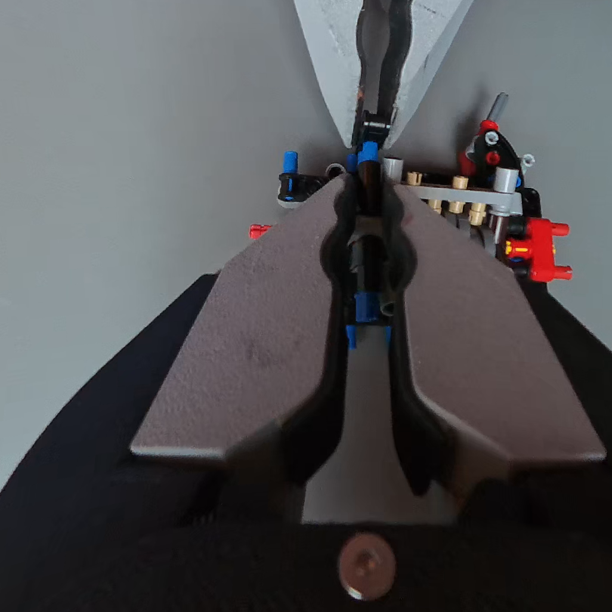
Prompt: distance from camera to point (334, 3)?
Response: 12.4 cm.

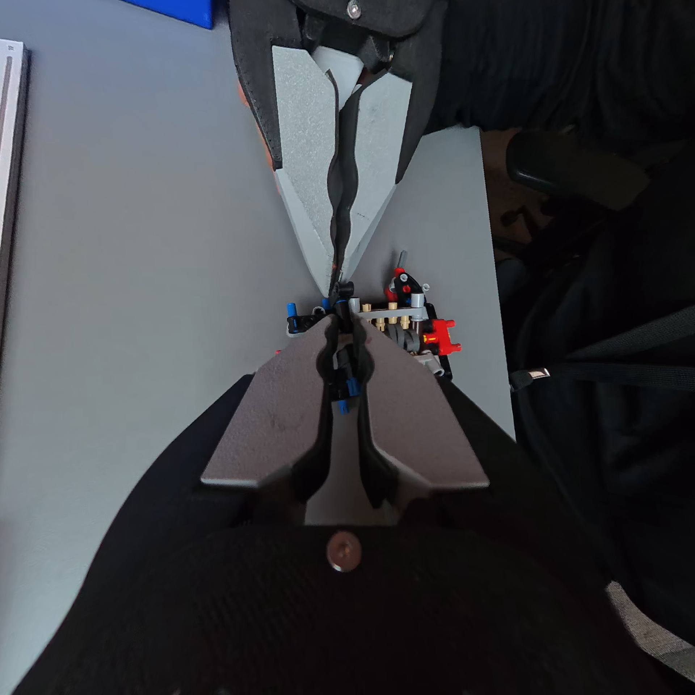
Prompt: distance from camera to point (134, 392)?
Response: 14.6 cm.

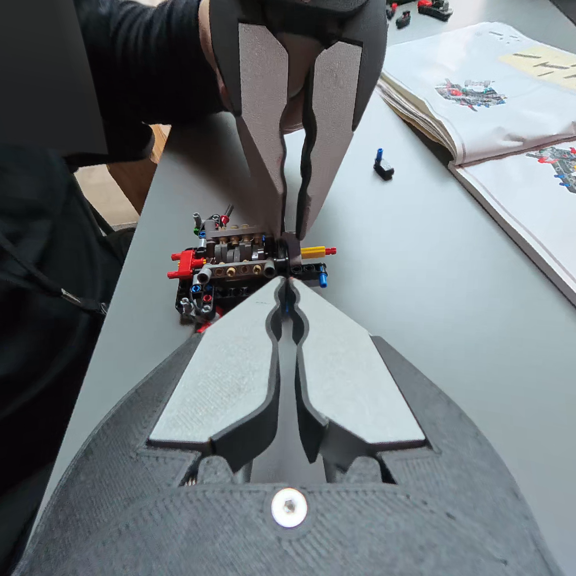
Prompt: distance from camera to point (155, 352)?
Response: 19.0 cm.

